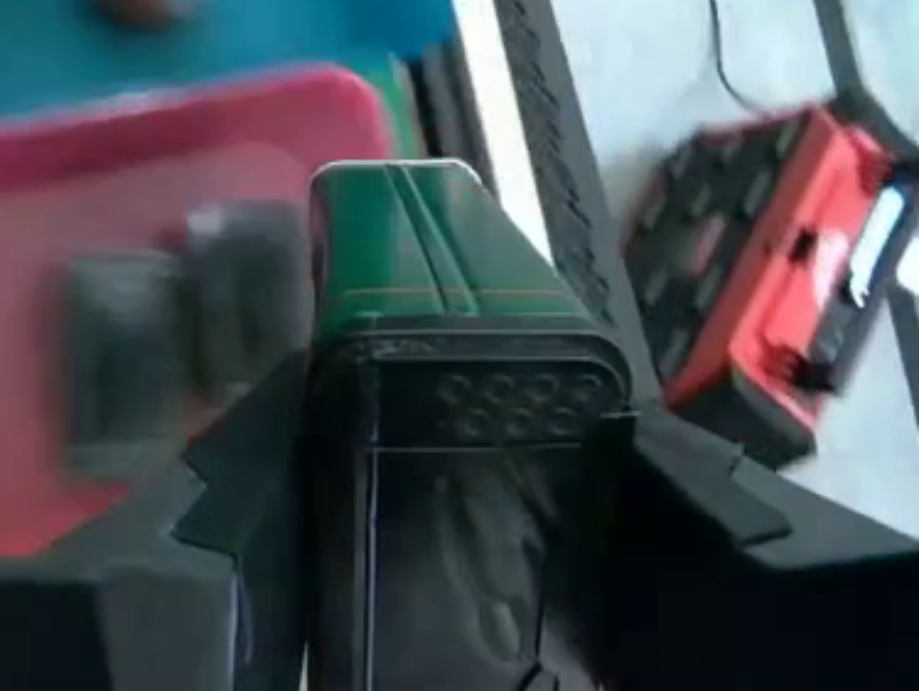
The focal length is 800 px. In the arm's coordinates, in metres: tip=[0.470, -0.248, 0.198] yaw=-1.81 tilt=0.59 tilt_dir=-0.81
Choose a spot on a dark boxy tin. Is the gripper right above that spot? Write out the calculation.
Dark boxy tin: at (455, 338)
Going straight down, the gripper lands at: (199, 370)
Error right in the image ~ -0.012 m, ignoring height (the point only appears right of the landing spot because of the viewpoint)
Error up in the image ~ 0.005 m
Image right, in the arm's axes = (cos(yaw), sin(yaw)) = (cos(-1.81), sin(-1.81)) = (-0.237, -0.972)
Image up, in the arm's axes = (-sin(yaw), cos(yaw)) = (0.972, -0.237)
Move = error right * image right + error up * image up = -0.012 * (-0.237, -0.972) + 0.005 * (0.972, -0.237) = (0.008, 0.010) m
Target = tip + move = (0.470, -0.248) + (0.008, 0.010) = (0.478, -0.238) m
Length of the move = sqrt(0.008**2 + 0.010**2) = 0.013 m
Lined up (within 0.02 m)? 0.013 < 0.02, so yes
